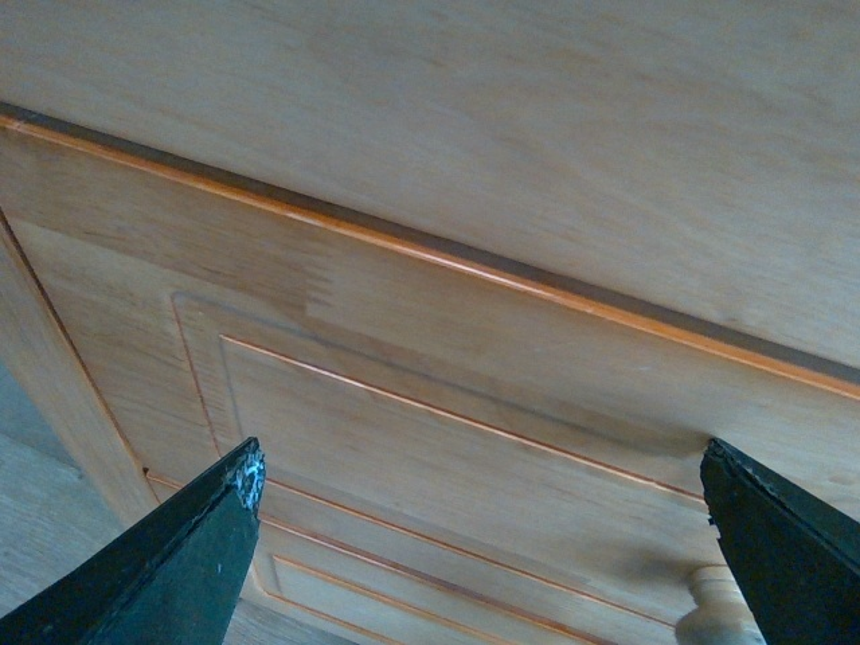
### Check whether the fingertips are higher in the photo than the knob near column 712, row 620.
yes

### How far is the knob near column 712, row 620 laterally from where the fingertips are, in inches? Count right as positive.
2.1

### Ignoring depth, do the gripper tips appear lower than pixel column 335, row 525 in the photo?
no

